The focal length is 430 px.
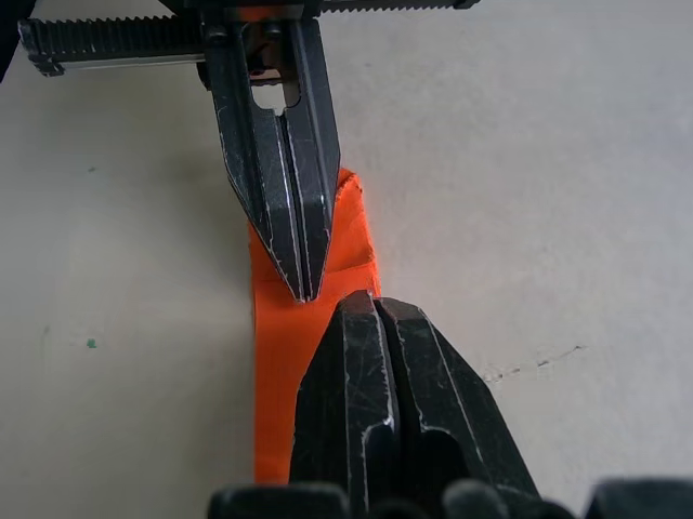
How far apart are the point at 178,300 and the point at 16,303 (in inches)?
2.28

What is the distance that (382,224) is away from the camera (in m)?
0.143

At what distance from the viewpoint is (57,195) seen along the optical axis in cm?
16.0

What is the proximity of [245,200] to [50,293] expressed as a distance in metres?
0.083

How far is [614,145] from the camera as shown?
0.509ft

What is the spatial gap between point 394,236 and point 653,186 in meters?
0.093

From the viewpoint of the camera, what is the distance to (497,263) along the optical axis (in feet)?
0.445

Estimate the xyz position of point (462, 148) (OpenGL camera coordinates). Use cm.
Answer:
(4.3, 4.0, -16.0)

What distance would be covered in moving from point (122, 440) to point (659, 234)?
174 mm

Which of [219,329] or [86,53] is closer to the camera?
[86,53]

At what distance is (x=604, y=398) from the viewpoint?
0.371 feet

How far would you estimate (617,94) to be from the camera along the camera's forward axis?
0.543ft

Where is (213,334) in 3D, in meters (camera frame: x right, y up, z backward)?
(-0.040, -0.023, -0.126)

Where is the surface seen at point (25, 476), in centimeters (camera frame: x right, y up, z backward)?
(-8.6, -5.9, -11.2)

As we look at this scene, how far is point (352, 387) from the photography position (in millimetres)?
62

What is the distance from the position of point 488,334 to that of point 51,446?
0.126 m

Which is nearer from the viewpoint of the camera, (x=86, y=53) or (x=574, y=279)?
(x=86, y=53)

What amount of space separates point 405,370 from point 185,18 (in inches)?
3.98

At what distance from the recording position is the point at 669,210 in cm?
14.1

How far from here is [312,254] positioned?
118 millimetres
